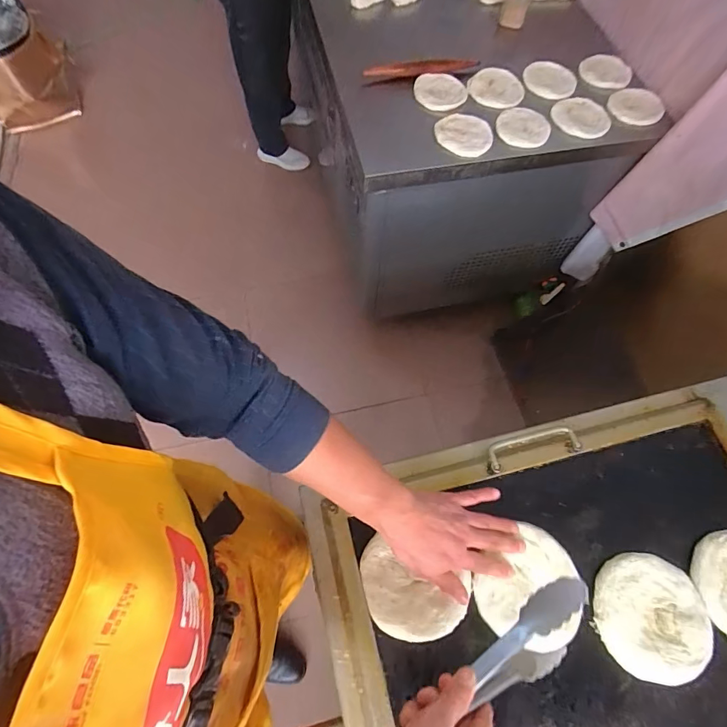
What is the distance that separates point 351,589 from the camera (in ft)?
1.712

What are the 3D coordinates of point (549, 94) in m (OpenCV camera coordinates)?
(0.444, -0.643, 1.032)

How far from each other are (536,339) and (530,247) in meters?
0.366

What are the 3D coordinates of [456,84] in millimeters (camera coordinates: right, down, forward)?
(229, -685, 1057)

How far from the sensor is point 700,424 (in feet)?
2.047

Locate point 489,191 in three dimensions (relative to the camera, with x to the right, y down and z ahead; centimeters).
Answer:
(33.0, -44.8, 112.4)

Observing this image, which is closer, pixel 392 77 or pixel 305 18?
pixel 392 77

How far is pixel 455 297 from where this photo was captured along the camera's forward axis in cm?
152.2

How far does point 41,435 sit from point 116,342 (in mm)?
69

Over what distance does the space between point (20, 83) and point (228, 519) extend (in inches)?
102.99

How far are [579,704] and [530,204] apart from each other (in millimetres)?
1069

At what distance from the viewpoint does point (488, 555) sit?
20.62 inches

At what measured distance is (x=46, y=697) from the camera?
0.180m

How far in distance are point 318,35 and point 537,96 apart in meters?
0.813

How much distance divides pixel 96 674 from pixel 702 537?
0.665m

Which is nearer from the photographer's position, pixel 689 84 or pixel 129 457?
pixel 129 457

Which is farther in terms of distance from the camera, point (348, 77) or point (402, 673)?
point (348, 77)

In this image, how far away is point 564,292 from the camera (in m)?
1.486

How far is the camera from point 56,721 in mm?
187

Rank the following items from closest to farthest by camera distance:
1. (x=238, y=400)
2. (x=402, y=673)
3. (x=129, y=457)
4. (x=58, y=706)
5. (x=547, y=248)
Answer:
(x=58, y=706) < (x=129, y=457) < (x=238, y=400) < (x=402, y=673) < (x=547, y=248)

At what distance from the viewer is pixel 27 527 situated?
203mm

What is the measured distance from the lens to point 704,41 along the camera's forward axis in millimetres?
946

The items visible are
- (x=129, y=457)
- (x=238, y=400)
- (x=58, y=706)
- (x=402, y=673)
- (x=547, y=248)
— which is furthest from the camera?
(x=547, y=248)
